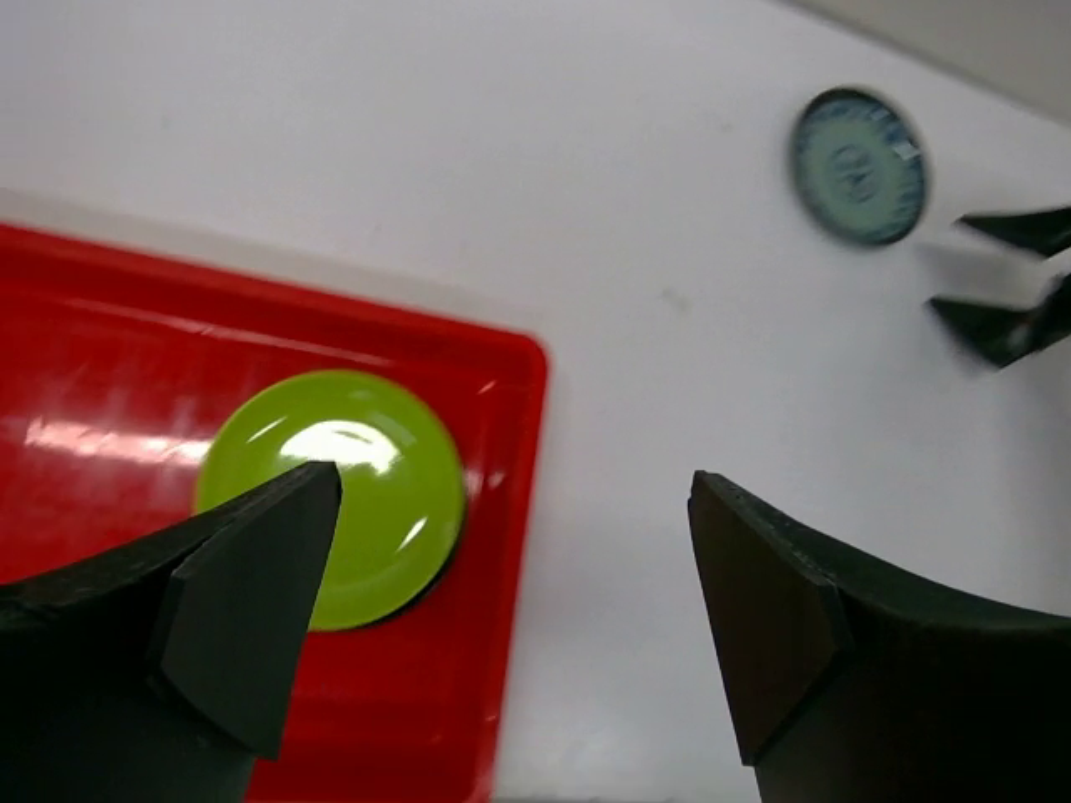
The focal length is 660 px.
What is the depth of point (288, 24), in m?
0.469
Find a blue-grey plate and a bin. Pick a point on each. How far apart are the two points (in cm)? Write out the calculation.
Blue-grey plate: at (857, 168), depth: about 60.5 cm
Bin: at (101, 385), depth: about 40.5 cm
Gap in the image plane: about 60.6 cm
Depth gap = 60.5 - 40.5 = 20.0 cm
Distance = sqrt(gap in the image plane^2 + depth gap^2) = sqrt(60.6^2 + 20.0^2) = 63.8 cm
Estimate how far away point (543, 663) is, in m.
0.472
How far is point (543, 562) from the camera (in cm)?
48.0
